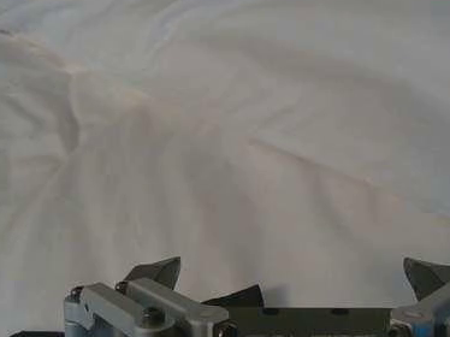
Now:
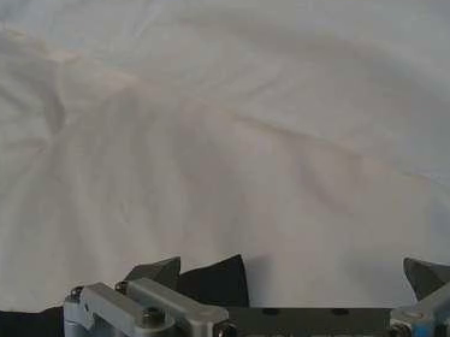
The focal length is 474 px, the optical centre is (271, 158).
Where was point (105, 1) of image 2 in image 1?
[120, 19]
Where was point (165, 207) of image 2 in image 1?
[179, 233]
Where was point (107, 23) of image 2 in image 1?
[122, 40]
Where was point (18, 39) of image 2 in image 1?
[33, 51]
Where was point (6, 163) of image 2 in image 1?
[20, 180]
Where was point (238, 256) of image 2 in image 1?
[257, 287]
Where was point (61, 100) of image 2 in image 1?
[75, 115]
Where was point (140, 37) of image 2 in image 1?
[155, 56]
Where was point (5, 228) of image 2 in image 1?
[18, 249]
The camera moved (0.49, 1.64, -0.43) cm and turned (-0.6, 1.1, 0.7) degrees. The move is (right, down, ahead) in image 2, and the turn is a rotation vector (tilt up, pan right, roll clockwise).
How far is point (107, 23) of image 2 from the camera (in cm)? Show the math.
Same point in image 1: (122, 40)
Lens distortion: small
Without the rotation = (122, 40) rotated by (0.6, -1.1, -0.7) degrees = (110, 36)
Shift in y = 36 - 23 = 13 px
Pixels from centre = 36 - 158 = -122 px
Depth = (focal length × move down - pixels from centre × move ahead) / shift = (474 × 1.64 - (-122) × (-0.43)) / 13 = (777.36 - 52.46) / 13 = 724.9 / 13 = 55.8 cm
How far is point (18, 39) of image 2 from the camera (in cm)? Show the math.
Same point in image 1: (33, 51)
Lens distortion: small
Without the rotation = (33, 51) rotated by (0.6, -1.1, -0.7) degrees = (20, 48)
Shift in y = 48 - 39 = 9 px, too small to triangulate
Depth ≈ 82.0 cm
